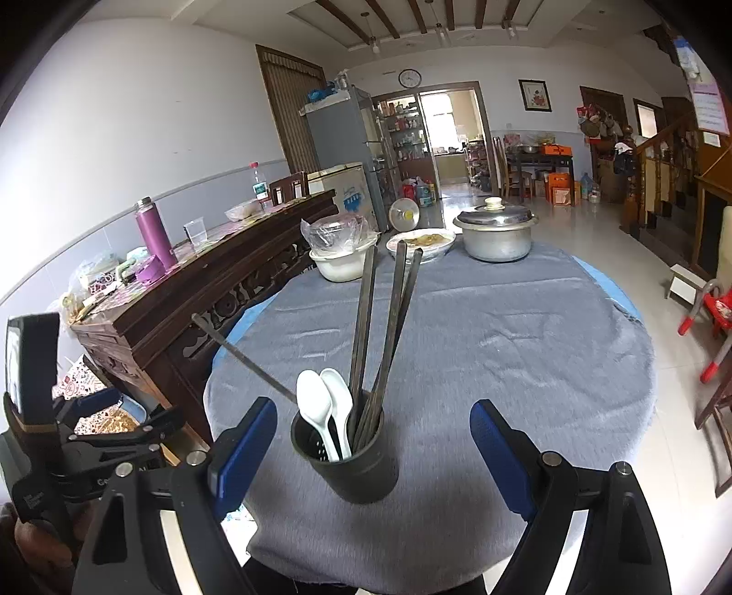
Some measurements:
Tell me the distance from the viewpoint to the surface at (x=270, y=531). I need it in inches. 8.9 inches.
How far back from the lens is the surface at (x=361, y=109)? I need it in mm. 2419 millimetres.
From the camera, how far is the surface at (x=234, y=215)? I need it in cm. 98.8 centimetres.
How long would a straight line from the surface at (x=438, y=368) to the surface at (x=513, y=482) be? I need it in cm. 31.7 centimetres.
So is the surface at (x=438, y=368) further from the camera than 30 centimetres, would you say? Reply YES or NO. YES.
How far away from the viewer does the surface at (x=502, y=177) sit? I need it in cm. 377.7 centimetres.
